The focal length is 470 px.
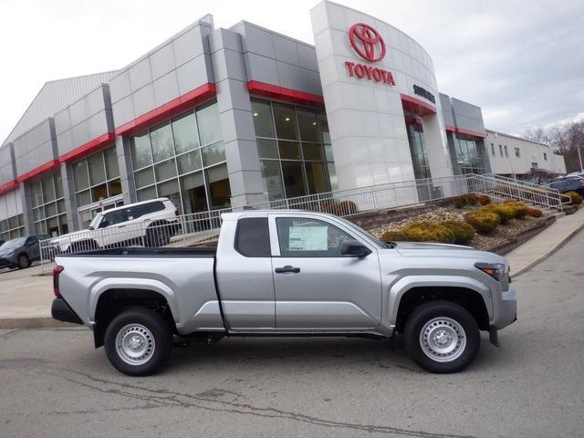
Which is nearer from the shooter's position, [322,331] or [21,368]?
[322,331]

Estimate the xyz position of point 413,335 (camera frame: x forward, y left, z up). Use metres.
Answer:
(4.70, -1.21, -1.15)

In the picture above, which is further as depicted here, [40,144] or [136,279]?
[40,144]

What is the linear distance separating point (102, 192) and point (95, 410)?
22606 mm

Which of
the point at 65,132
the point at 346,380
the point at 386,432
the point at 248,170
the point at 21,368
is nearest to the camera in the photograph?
the point at 386,432

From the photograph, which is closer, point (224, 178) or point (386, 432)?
point (386, 432)

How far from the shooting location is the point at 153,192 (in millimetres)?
22109

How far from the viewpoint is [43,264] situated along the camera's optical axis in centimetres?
1659

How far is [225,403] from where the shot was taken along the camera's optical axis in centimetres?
434

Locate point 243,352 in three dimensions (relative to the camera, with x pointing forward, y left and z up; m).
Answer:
(5.99, 0.62, -1.69)

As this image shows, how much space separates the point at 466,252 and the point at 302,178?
54.0ft

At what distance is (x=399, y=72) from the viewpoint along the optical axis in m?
23.6

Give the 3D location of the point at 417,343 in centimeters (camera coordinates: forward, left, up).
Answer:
(471, -125, -124)

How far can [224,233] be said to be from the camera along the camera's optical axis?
5160 millimetres

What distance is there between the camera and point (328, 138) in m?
23.0

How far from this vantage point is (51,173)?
2883cm

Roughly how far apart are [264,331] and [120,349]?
160 centimetres

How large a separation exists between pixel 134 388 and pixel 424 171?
2739 cm

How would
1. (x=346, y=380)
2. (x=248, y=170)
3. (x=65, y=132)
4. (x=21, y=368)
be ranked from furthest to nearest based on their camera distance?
1. (x=65, y=132)
2. (x=248, y=170)
3. (x=21, y=368)
4. (x=346, y=380)

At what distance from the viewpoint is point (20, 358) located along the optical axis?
20.7ft

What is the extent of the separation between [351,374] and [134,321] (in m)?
2.37

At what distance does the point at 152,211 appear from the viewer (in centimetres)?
1725

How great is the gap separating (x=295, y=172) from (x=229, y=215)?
1578cm
